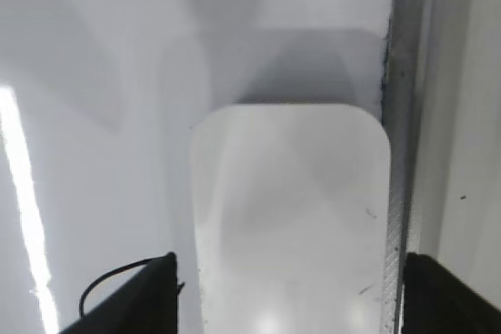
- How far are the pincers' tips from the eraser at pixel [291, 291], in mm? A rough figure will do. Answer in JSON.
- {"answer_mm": 30}
